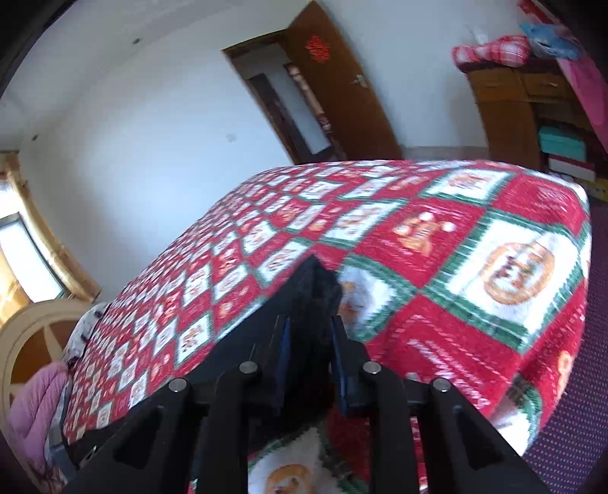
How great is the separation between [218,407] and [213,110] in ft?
8.306

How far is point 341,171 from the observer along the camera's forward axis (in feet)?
1.983

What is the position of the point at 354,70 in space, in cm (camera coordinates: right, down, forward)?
(45.7, -180.9, 162.8)

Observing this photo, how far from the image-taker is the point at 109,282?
178.4 cm

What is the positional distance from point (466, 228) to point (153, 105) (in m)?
2.601

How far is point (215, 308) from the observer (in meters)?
0.355

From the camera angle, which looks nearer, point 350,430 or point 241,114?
point 350,430

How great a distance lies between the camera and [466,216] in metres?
0.153

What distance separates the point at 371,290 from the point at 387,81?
2.232 metres

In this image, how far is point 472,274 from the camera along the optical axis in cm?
11.6

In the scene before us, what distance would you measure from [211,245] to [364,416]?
69.4 cm

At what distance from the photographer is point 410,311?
5.06 inches

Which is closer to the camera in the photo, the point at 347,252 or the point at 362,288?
the point at 362,288

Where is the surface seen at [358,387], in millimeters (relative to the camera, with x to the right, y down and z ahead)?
(18, 42, 69)

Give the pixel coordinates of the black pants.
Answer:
(315, 281)

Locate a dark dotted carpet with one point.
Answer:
(570,437)

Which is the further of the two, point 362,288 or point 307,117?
point 307,117

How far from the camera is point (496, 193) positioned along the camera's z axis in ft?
0.480

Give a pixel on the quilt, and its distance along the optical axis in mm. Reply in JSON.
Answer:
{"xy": [456, 247], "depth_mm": 138}

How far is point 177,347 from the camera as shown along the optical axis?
32.6 cm
